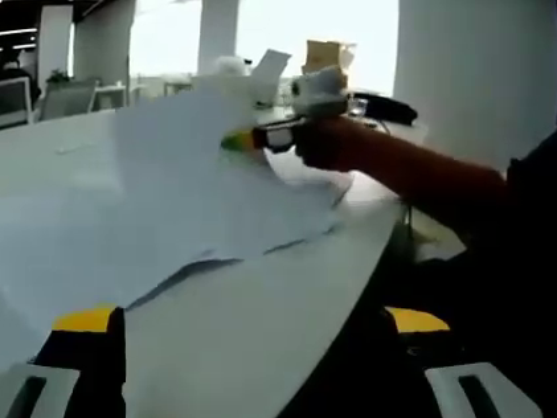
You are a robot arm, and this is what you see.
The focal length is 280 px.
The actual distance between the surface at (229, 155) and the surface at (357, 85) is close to 2.25m.
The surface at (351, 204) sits 0.36m from the camera.
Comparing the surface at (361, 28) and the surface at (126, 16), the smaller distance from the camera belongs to the surface at (361, 28).
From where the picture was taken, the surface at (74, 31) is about 4.56m away.
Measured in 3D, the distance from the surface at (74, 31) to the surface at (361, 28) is 7.02m.
